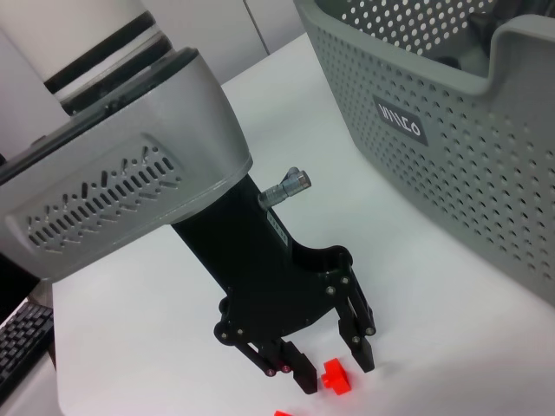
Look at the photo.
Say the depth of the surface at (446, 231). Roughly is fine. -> Around 15 in.
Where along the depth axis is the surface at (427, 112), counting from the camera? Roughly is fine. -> Around 11 in.
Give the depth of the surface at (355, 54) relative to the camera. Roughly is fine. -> Around 13 in.
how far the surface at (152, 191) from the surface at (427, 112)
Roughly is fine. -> Around 6 in.
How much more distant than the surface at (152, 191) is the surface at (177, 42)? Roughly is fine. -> Around 20 in.
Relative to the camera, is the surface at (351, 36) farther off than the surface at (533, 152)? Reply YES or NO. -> YES.
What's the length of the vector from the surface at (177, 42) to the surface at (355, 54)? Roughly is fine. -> Around 18 in.
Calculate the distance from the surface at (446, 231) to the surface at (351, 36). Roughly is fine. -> Around 6 in.
